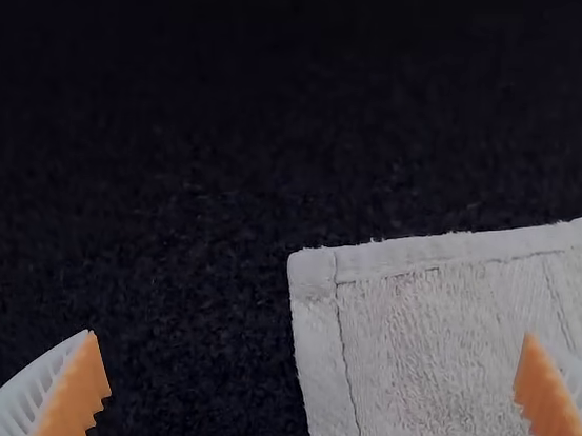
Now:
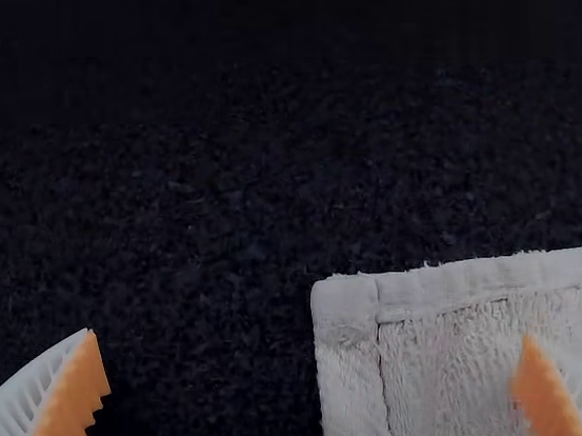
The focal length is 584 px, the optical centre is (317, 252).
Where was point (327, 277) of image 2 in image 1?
[299, 250]
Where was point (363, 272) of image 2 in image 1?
[325, 246]
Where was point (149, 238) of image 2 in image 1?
[170, 224]
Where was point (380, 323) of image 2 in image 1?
[338, 284]
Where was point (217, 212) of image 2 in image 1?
[219, 205]
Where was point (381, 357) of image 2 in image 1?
[338, 308]
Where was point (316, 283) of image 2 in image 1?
[291, 255]
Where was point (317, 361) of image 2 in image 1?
[292, 312]
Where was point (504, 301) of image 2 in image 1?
[436, 270]
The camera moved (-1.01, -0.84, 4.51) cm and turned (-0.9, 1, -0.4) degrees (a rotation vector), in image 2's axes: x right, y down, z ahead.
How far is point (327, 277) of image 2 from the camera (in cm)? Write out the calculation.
Same point in image 1: (299, 250)
Lens distortion: small
Corrected for the turn = (299, 250) rotated by (0.9, -1, 0.4) degrees = (289, 241)
Shift in x = 289 - 327 = -38 px
Pixels from centre = 289 - 317 = -28 px
Depth = (focal length * move right - pixels from centre * move ahead) / shift = (584 * (-1.01) - (-28) * 4.51) / (-38) = (-589.84 - (-126.28)) / (-38) = -463.56 / (-38) = 12.2 cm
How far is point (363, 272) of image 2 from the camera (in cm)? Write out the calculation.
Same point in image 1: (325, 246)
Lens distortion: small
Corrected for the turn = (325, 246) rotated by (0.9, -1, 0.4) degrees = (315, 237)
Shift in x = 315 - 363 = -48 px
Pixels from centre = 315 - 317 = -2 px
Depth = (focal length * move right - pixels from centre * move ahead) / shift = (584 * (-1.01) - (-2) * 4.51) / (-48) = (-589.84 - (-9.02)) / (-48) = -580.82 / (-48) = 12.1 cm
